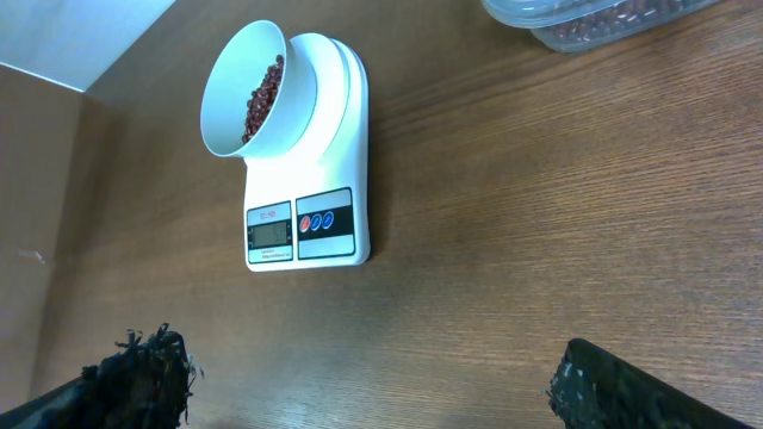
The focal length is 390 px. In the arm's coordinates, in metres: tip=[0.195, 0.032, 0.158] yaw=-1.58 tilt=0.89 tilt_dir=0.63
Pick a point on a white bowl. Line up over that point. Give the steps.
White bowl: pixel (258, 43)
Spot straight below the gripper: (549, 330)
Gap right in the picture ≈ -0.208 m
Gap up in the picture ≈ 0.247 m
Picture right, in the arm's axes = (cos(yaw), sin(yaw)) = (cos(-1.58), sin(-1.58)) = (-0.009, -1.000)
Picture up, in the arm's axes = (-sin(yaw), cos(yaw)) = (1.000, -0.009)
Move = gap right · picture right + gap up · picture up = -0.208 · (-0.009, -1.000) + 0.247 · (1.000, -0.009) = (0.249, 0.206) m
Goal = tip + move = (0.195, 0.032) + (0.249, 0.206) = (0.444, 0.238) m
Distance to move = √(0.249² + 0.206²) = 0.323 m
Lined up before moving (within 0.02 m)? 0.323 ≥ 0.02, so no
